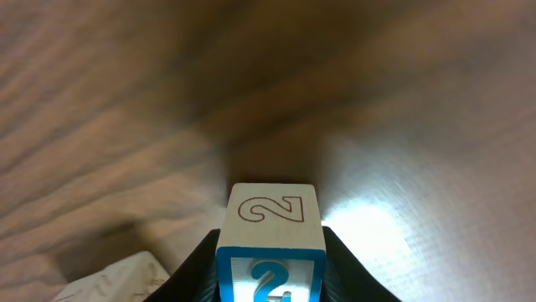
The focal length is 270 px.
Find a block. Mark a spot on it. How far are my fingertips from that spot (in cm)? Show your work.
Where the fingertips would meet: at (264, 249), depth: about 9.5 cm
Block: at (270, 252), depth: about 7.2 cm
Ahead = object depth - fingertip depth = 7.2 - 9.5 = -2.3 cm
Right of the fingertips: about 0.2 cm
Down from the fingertips: about -0.8 cm
Total distance = sqrt(ahead^2 + right^2 + down^2) = sqrt((-2.3)^2 + 0.2^2 + (-0.8)^2) = 2.4 cm
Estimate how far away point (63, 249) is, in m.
0.13
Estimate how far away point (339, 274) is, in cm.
6.3
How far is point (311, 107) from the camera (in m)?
0.09
